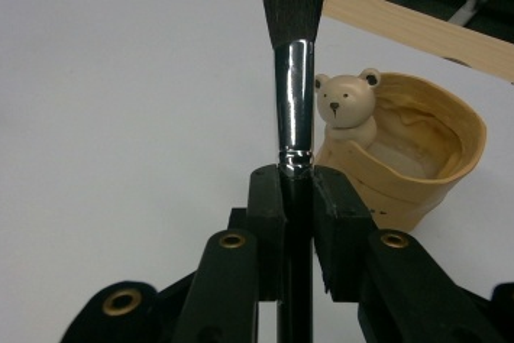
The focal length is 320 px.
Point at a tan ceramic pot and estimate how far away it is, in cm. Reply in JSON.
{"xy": [423, 154], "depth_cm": 21.0}
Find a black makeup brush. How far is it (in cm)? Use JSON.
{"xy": [293, 15], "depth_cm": 8.6}
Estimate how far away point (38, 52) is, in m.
0.34
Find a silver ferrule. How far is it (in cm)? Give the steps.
Position in the image: (293, 58)
Edge pixels: (294, 42), (294, 177)
Apparent size = 177 - 42 = 135 px
Actual size ~ 3.7 cm
Distance from the camera = focal length * actual size / apparent size = 320 * 3.7 / 135 = 8.8 cm
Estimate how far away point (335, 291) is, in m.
0.07
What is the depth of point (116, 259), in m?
0.21
